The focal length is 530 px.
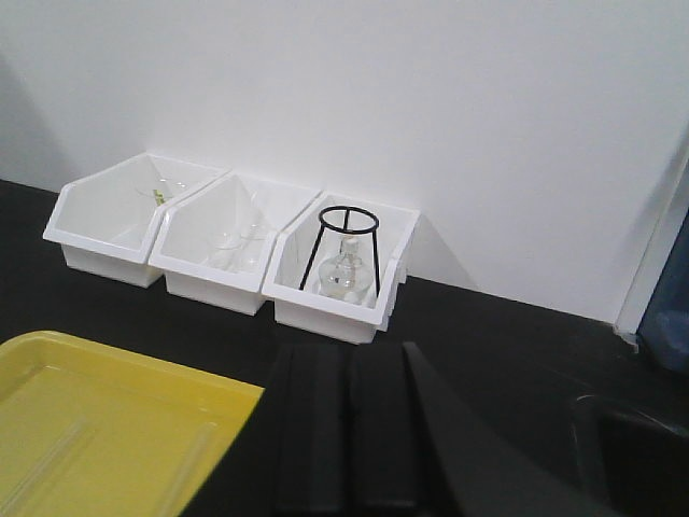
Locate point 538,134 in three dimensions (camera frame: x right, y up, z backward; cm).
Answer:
(25.7, 14.5, -70.8)

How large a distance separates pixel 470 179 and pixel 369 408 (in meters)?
0.699

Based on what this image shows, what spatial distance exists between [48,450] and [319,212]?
43.2 cm

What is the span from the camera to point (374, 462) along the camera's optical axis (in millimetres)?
79

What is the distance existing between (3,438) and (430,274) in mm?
580

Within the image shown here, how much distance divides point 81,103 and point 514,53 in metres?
0.683

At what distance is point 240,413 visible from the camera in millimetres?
533

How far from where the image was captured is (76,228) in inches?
29.76

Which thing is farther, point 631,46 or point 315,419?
point 631,46

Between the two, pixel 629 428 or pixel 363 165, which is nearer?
pixel 629 428

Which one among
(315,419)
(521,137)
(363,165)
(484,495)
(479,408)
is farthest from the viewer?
(363,165)

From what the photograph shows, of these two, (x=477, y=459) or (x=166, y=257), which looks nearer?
(x=477, y=459)

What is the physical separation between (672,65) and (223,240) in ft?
2.131

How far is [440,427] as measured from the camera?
0.273 feet

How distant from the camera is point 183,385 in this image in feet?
1.780

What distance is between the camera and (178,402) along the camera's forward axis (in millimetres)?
546

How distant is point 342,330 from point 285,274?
0.336 feet

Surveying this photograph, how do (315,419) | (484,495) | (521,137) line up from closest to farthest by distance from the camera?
1. (484,495)
2. (315,419)
3. (521,137)

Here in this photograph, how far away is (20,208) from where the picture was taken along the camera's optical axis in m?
0.907

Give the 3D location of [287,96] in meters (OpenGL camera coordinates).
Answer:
(-0.083, 0.216, -0.784)

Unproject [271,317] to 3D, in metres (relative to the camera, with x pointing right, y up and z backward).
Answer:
(-0.096, -0.098, -0.702)

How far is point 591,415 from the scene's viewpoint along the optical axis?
606mm

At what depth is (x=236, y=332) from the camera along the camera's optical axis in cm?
66.7
